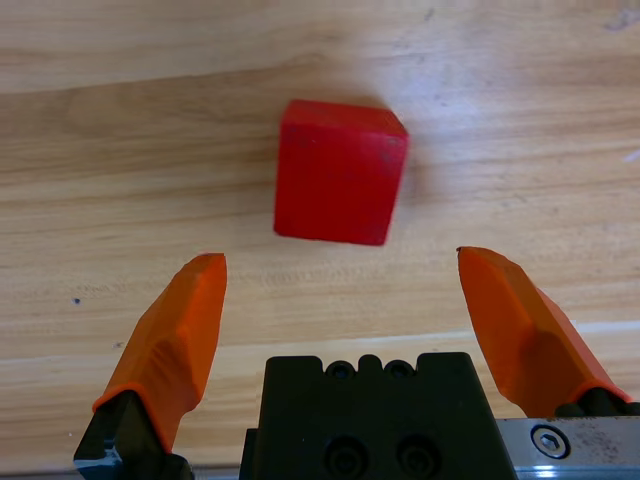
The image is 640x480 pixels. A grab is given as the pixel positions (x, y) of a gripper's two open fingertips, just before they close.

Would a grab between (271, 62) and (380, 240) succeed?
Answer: Yes

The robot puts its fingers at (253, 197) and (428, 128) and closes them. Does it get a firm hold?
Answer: Yes

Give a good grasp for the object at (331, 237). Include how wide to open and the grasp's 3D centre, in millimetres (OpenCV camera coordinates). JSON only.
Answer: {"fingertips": [[253, 149], [413, 169]], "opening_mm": 63, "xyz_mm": [6, -32, 153]}

